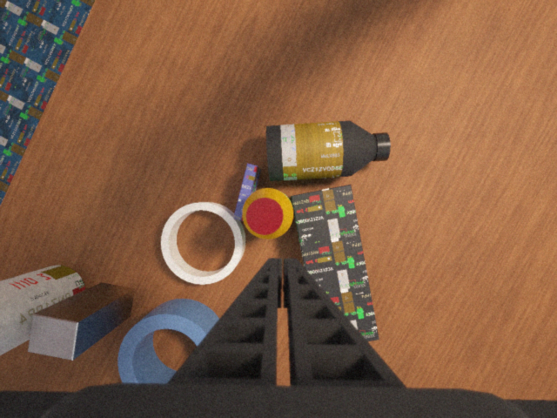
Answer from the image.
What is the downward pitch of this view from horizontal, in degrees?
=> 87
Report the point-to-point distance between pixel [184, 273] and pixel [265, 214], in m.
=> 0.15
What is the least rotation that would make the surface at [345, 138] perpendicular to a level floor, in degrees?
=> 78
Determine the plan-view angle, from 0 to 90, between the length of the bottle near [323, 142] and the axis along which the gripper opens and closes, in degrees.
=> 4
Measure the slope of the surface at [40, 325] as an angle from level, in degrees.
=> 0
